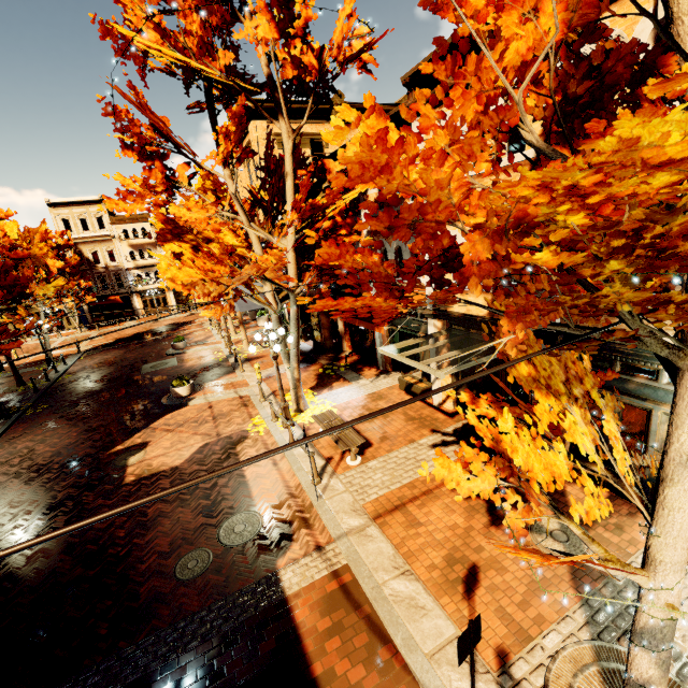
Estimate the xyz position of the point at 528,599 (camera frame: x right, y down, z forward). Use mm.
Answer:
(2948, 4082, 5500)

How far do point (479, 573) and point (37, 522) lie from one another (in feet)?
35.7

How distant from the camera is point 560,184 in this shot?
1.62 m

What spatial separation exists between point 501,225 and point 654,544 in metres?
3.50

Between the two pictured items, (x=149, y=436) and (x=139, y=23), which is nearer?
(x=139, y=23)

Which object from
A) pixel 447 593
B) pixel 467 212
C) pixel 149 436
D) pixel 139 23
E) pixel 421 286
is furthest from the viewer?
pixel 149 436

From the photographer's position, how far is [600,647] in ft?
15.5

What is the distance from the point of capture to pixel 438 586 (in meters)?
5.89

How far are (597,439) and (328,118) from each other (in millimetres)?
23976

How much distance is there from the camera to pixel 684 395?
280 centimetres

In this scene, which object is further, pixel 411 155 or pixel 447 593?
pixel 447 593

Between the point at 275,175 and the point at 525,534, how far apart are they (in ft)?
35.5

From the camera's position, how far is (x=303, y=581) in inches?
253

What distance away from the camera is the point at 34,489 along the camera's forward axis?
10508 mm

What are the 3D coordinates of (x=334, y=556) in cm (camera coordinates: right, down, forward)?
(-18, 423, 685)

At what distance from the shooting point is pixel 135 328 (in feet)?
122

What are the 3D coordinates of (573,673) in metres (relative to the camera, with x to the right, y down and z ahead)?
(3.01, 4.33, 4.52)

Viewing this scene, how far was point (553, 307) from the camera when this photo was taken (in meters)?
2.36

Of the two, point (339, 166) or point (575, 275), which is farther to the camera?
point (339, 166)

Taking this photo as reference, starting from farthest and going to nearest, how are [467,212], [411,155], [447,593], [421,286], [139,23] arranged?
[139,23]
[447,593]
[421,286]
[467,212]
[411,155]

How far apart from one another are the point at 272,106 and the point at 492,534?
22.7 metres

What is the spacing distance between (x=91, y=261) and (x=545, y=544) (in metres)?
49.7

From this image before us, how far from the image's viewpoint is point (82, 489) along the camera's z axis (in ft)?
33.4
